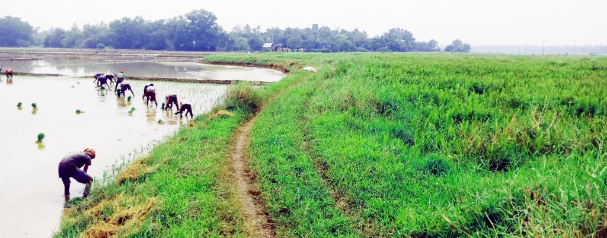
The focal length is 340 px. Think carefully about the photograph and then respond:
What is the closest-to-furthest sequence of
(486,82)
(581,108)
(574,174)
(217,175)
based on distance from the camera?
(574,174)
(217,175)
(581,108)
(486,82)

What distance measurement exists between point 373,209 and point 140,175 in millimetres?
4239

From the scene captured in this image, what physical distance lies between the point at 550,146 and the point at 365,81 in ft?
25.1

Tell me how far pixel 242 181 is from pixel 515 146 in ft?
16.1

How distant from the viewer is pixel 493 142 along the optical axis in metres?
5.94

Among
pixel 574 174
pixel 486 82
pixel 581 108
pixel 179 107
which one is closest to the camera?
pixel 574 174

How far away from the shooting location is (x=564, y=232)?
3.01 meters

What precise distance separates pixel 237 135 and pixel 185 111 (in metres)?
5.22

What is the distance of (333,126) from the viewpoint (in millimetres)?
8297

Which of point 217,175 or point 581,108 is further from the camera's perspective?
point 581,108

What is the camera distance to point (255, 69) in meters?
37.0

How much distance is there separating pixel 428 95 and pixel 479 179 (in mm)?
5278

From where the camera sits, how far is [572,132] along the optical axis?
19.2 ft

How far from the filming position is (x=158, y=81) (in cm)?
2278

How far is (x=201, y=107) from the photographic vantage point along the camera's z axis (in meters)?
14.1

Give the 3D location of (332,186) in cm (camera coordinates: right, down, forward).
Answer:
(50, 115, 581)

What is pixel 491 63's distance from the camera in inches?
723

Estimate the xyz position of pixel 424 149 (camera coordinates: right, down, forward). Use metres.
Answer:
(2.38, 0.59, 6.69)

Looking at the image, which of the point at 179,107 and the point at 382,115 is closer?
the point at 382,115

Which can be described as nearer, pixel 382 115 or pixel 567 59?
pixel 382 115

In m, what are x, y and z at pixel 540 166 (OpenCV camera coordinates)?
(3.32, 0.66, 4.76)

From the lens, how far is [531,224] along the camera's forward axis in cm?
335

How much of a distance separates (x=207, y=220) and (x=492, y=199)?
3.69 meters
